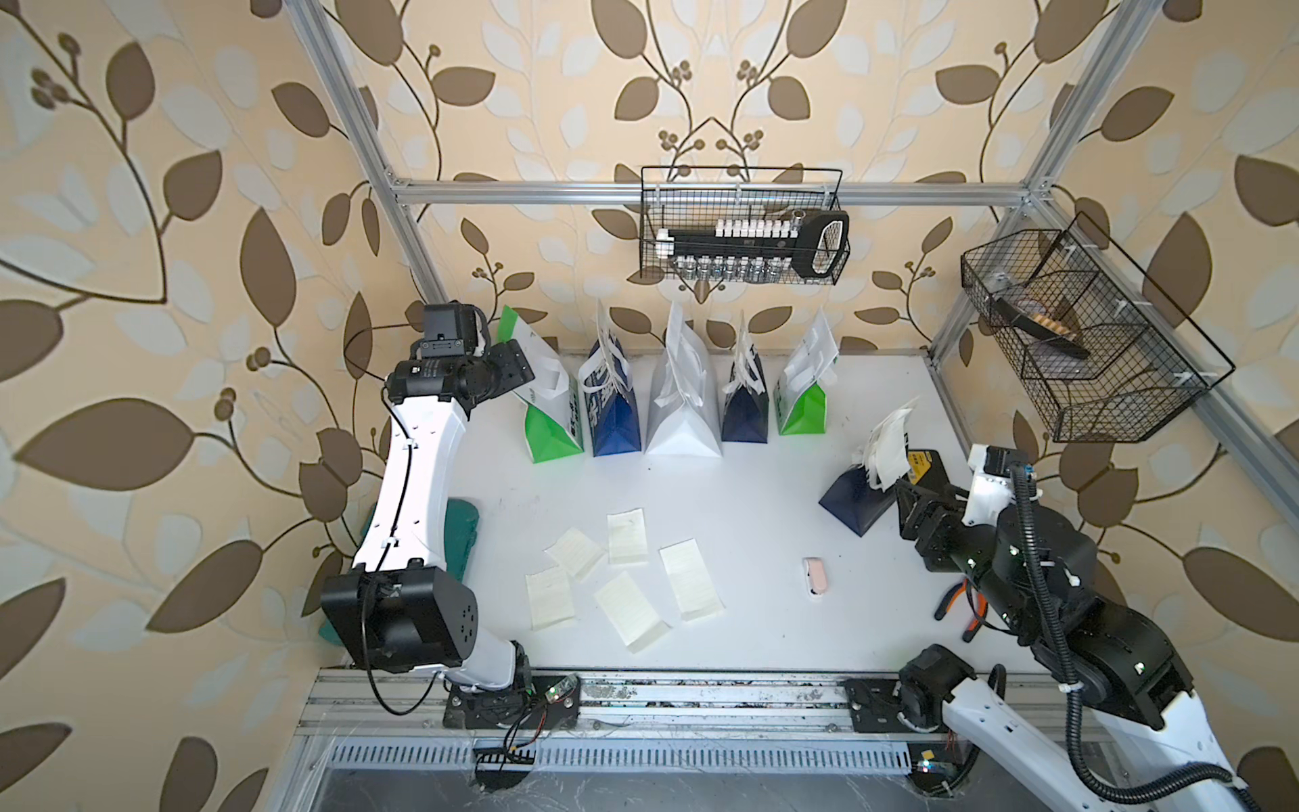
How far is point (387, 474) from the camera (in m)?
0.47
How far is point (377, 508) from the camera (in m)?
0.46
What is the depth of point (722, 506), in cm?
96.2
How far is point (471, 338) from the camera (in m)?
0.62
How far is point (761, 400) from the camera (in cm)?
99.1
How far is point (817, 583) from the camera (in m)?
0.84
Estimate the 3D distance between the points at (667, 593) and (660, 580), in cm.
2.7
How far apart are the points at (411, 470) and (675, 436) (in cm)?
62.3
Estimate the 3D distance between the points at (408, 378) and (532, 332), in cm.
48.8
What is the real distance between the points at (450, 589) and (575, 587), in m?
0.46
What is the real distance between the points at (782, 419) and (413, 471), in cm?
75.3
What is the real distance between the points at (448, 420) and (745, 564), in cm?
59.9
